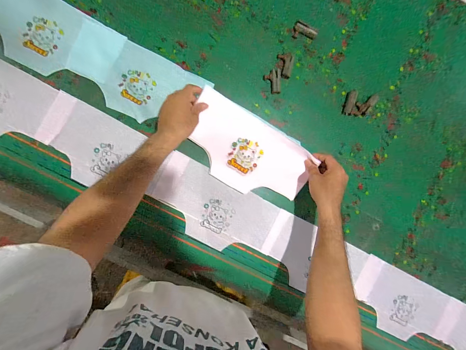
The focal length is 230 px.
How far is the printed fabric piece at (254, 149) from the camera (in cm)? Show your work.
Opposite edges: (201, 92), (318, 166)
True size ≈ 33.1 cm
Size in pixels = √((318 − 201)² + (166 − 92)²) = 138 px
Depth = focal length × true size ÷ size in pixels = 230 × 33.1 ÷ 138 = 55.2 cm
